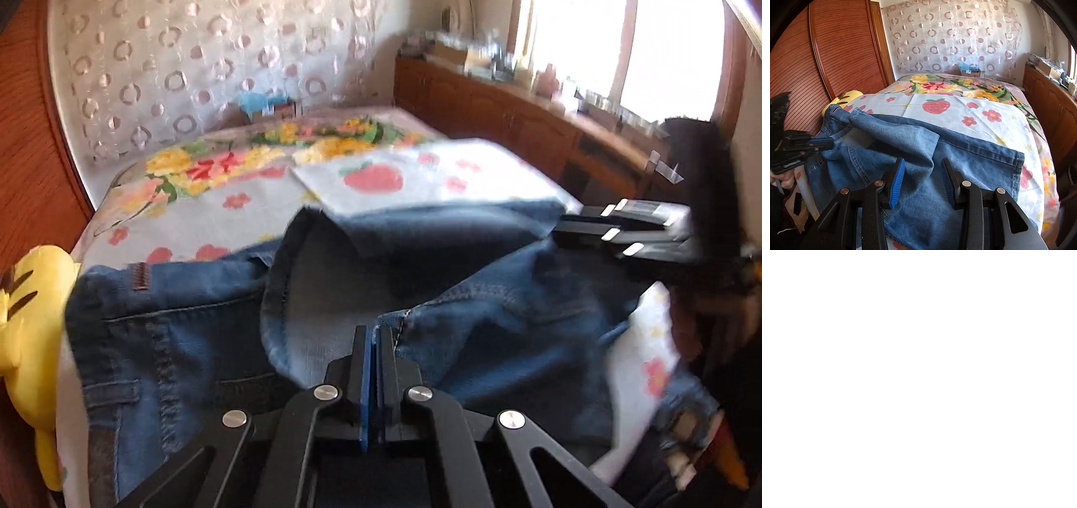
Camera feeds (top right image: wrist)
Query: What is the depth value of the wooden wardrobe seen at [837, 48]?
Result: approx. 23.2 inches
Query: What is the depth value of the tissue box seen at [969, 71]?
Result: approx. 59.3 inches
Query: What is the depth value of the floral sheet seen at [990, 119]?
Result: approx. 10.8 inches
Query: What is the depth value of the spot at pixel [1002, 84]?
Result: approx. 40.6 inches
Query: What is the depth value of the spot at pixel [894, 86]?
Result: approx. 44.3 inches
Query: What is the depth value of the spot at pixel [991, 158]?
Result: approx. 7.1 inches
